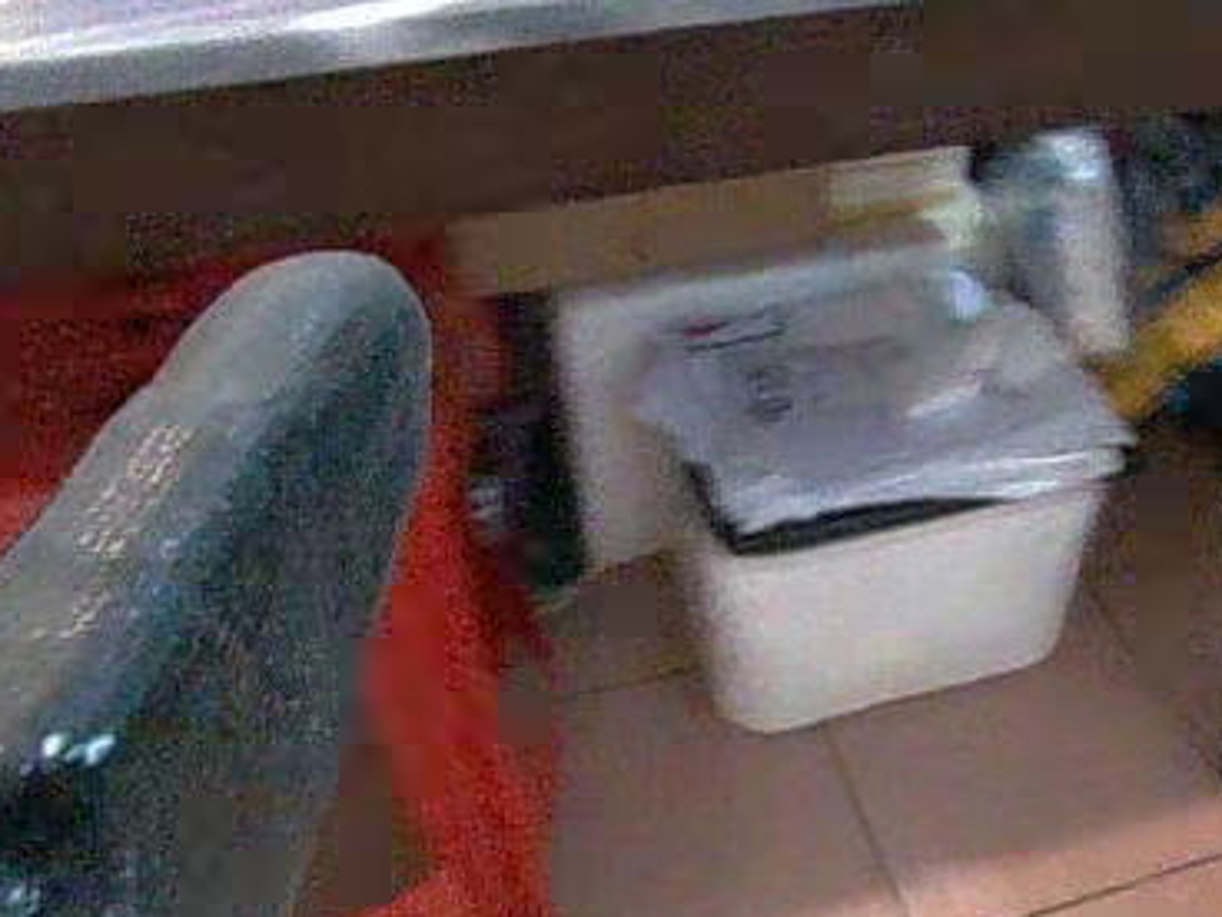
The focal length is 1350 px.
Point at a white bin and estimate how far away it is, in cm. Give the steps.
Location: (811, 632)
Opposite edges: (696, 622), (1067, 600)
Span in the image = sqrt((1067 - 696)^2 + (622 - 600)^2) = 372 px
True span ≈ 29.3 cm
Distance = focal length * true span / span in the image = 1350 * 29.3 / 372 = 106.3 cm
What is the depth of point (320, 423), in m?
0.08
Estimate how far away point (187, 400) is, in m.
0.07
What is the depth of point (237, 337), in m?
0.08
